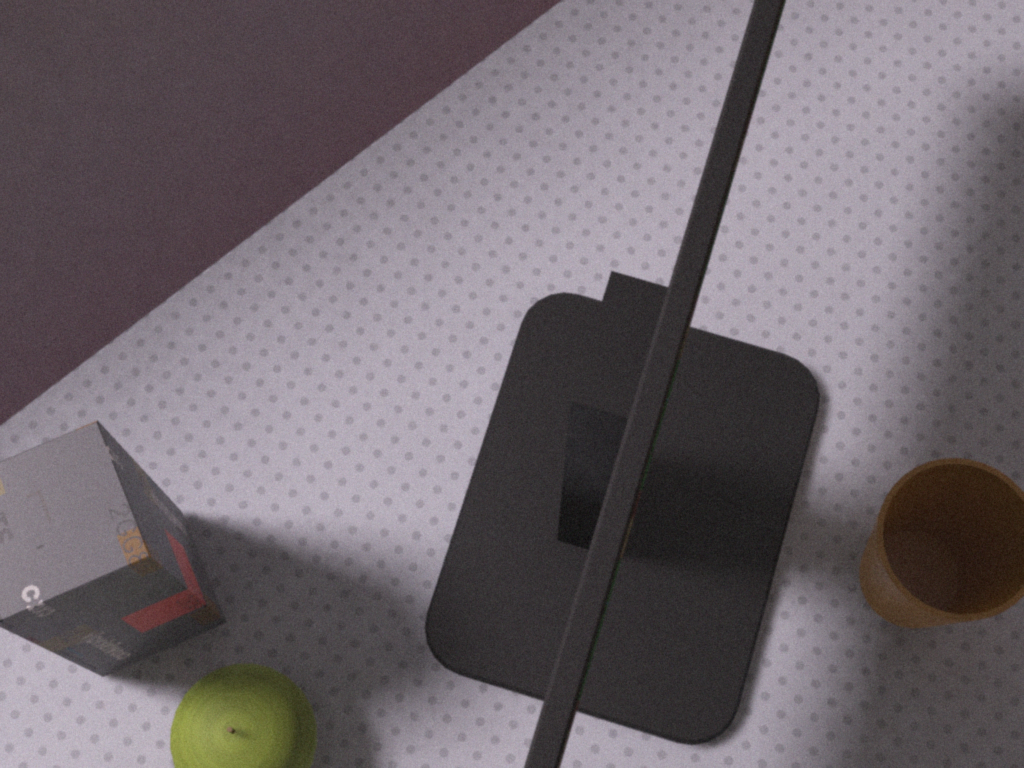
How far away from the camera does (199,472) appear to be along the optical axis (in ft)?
3.001

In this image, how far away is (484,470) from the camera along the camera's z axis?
904mm

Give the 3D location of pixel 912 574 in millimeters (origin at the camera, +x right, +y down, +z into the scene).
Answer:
(213, 101, 892)

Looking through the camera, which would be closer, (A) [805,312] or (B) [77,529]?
(B) [77,529]

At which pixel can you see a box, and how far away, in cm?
[97,555], 70.9 cm

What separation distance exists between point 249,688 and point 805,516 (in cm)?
31.0

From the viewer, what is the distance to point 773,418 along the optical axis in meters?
0.911

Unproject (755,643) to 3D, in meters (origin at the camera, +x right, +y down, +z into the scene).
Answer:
(0.128, 0.136, 0.878)

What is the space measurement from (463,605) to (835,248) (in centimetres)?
29.3

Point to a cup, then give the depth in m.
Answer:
[946, 546], 0.895 m

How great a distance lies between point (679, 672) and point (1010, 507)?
0.189 meters

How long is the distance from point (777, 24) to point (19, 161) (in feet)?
2.710

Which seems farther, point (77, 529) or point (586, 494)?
point (586, 494)

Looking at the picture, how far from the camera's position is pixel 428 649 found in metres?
0.886

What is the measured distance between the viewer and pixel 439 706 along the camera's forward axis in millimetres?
878

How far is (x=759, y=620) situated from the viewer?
2.887 ft

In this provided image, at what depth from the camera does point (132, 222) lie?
4.487 ft

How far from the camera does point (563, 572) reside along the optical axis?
34.94 inches

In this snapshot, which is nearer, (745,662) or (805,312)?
(745,662)
